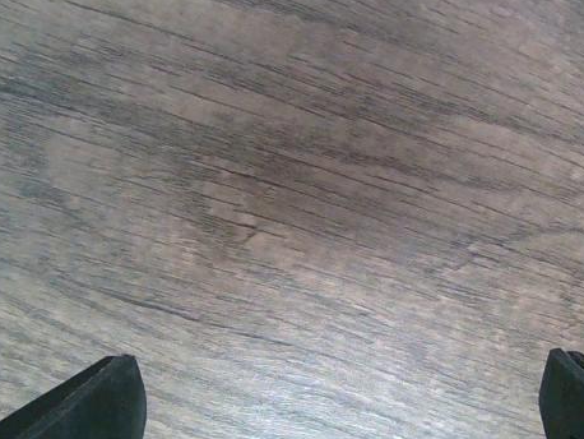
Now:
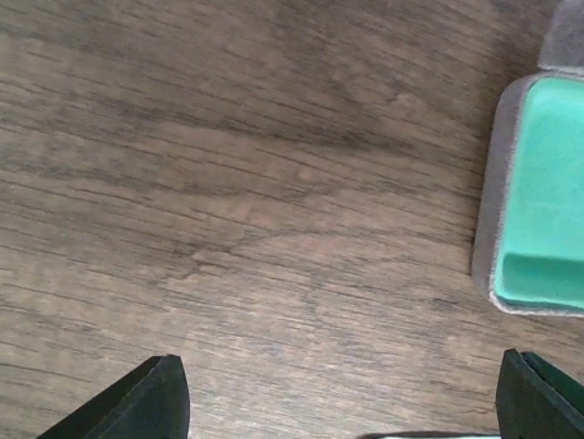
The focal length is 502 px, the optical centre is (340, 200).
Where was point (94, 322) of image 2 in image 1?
[372, 307]
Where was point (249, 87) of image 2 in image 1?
[535, 87]
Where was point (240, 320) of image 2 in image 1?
[503, 313]
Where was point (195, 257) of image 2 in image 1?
[470, 248]
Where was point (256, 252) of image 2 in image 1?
[525, 246]
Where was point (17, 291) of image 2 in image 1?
[305, 272]
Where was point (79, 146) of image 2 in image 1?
[378, 134]
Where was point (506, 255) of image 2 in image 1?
out of view
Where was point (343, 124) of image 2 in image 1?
out of view
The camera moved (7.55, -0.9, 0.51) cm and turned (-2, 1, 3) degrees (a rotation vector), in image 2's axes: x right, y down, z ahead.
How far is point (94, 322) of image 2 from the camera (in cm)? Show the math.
In image 1: (372, 307)
Lens distortion: small
With the camera's turn undone = (372, 307) rotated by (2, -1, -3) degrees = (368, 287)
Parallax in x = 368 - 94 = 274 px
Pixels from centre = 368 - 340 = 28 px
Depth = (focal length · move right - pixels from centre · move ahead) / parallax = (502 · 7.55 - 28 · 0.51) / 274 = (3790.1 - 14.28) / 274 = 3775.82 / 274 = 13.8 cm
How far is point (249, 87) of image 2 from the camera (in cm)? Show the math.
In image 1: (535, 87)
Lens distortion: small
With the camera's turn undone = (535, 87) rotated by (2, -1, -3) degrees = (520, 59)
Parallax in x = 520 - 249 = 271 px
Pixels from centre = 520 - 340 = 180 px
Depth = (focal length · move right - pixels from centre · move ahead) / parallax = (502 · 7.55 - 180 · 0.51) / 271 = (3790.1 - 91.8) / 271 = 3698.3 / 271 = 13.6 cm
